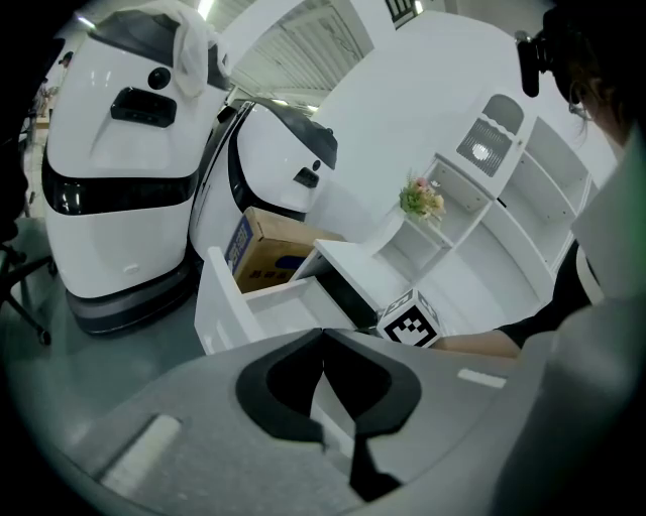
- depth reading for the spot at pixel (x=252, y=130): 47.5 cm
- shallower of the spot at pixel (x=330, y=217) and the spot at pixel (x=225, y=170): The spot at pixel (x=225, y=170)
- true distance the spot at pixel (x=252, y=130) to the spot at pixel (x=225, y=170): 20.2 cm
